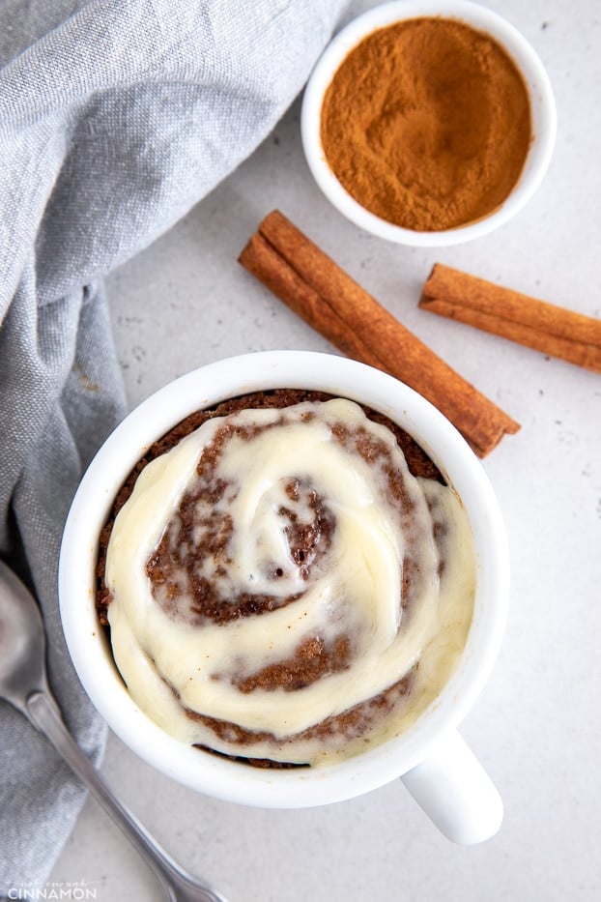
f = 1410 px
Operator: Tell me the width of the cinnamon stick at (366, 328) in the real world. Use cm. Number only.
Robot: 1.4
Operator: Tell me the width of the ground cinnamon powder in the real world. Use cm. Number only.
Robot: 5.0
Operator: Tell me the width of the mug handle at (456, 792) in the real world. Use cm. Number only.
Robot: 1.5
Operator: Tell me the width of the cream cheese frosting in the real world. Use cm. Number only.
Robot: 7.6
